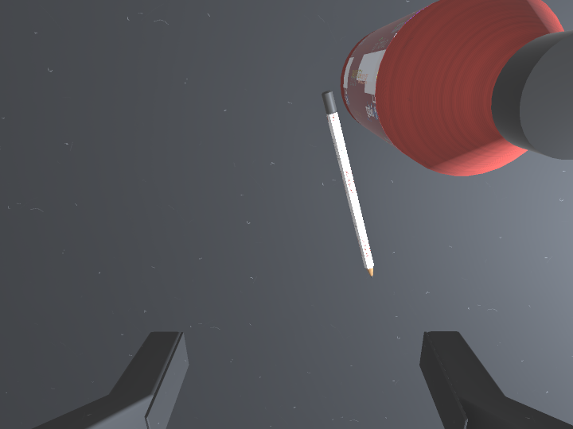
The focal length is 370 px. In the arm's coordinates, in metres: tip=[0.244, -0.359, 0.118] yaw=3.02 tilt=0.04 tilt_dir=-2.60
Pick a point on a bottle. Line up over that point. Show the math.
Bottle: at (464, 82)
Spot straight below the gripper: (291, 183)
Gap right in the picture ≈ 0.050 m
Gap up in the picture ≈ 0.073 m
Picture right, in the arm's axes = (cos(yaw), sin(yaw)) = (cos(3.02), sin(3.02)) = (-0.993, 0.121)
Picture up, in the arm's axes = (-sin(yaw), cos(yaw)) = (-0.121, -0.993)
Move = gap right × picture right + gap up × picture up = 0.050 × (-0.993, 0.121) + 0.073 × (-0.121, -0.993) = (-0.058, -0.066) m
New position = tip + move = (0.244, -0.359) + (-0.058, -0.066) = (0.186, -0.425) m
Length of the move = √((-0.058)² + (-0.066)²) = 0.088 m
Lined up before moving (within 0.02 m)? 0.088 ≥ 0.02, so no
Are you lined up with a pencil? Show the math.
Pencil: at (348, 179)
Spot straight below the gripper: (291, 183)
Gap right in the picture ≈ 0.040 m
Gap up in the picture ≈ 0.004 m
Picture right, in the arm's axes = (cos(yaw), sin(yaw)) = (cos(3.02), sin(3.02)) = (-0.993, 0.121)
Picture up, in the arm's axes = (-sin(yaw), cos(yaw)) = (-0.121, -0.993)
Move = gap right × picture right + gap up × picture up = 0.040 × (-0.993, 0.121) + 0.004 × (-0.121, -0.993) = (-0.040, 0.001) m
New position = tip + move = (0.244, -0.359) + (-0.040, 0.001) = (0.204, -0.358) m
Length of the move = √((-0.040)² + 0.001²) = 0.040 m
Lined up (within 0.02 m)? 0.040 ≥ 0.02, so no
